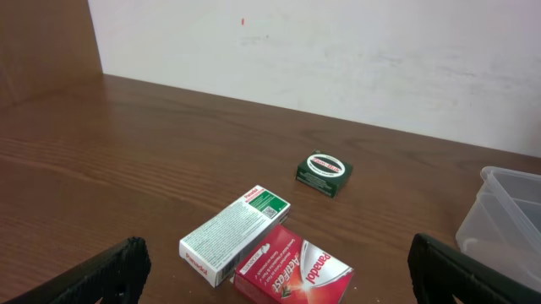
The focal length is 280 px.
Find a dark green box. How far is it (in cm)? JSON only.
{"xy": [324, 172], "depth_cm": 38.3}
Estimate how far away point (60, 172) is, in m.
0.360
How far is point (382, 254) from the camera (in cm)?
30.7
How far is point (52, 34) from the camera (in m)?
0.544
